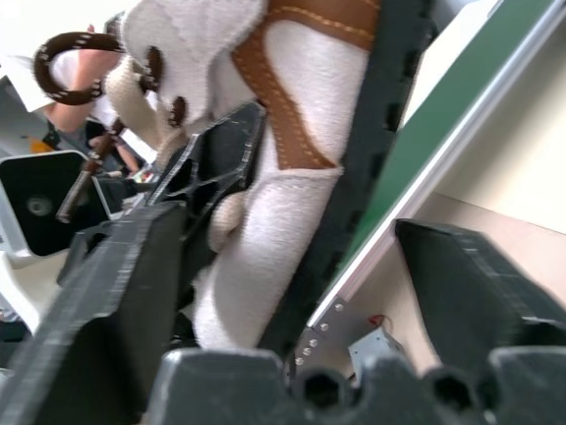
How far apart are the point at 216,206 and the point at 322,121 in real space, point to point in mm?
36 millimeters
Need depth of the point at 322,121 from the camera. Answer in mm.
88 millimeters
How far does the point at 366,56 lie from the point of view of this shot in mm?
82 millimeters
